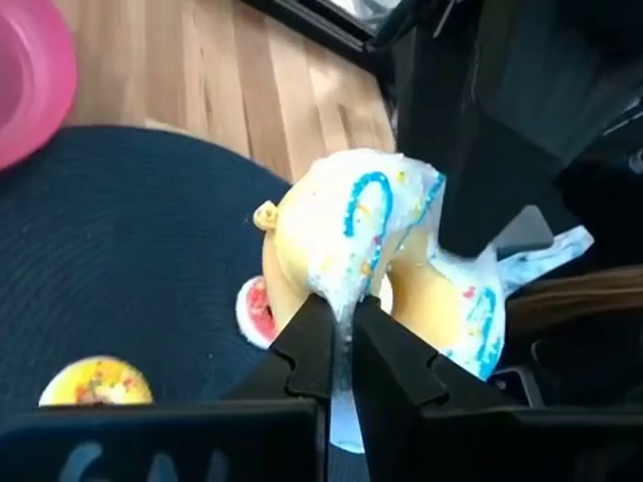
Which of the point at (23, 323) and the white donut at (374, 255) is at the greater distance from the camera?

the point at (23, 323)

Which of the point at (197, 117) and the point at (339, 51) is at the greater distance from the camera?

the point at (339, 51)

Which of the point at (511, 184) and the point at (303, 85) is at the greater distance from the camera?

the point at (303, 85)

Which of the point at (362, 133) and the point at (259, 129) is at the greater distance from the camera?

the point at (362, 133)

Straight-line distance, the white donut at (374, 255) to the point at (23, 323)?

0.199 metres

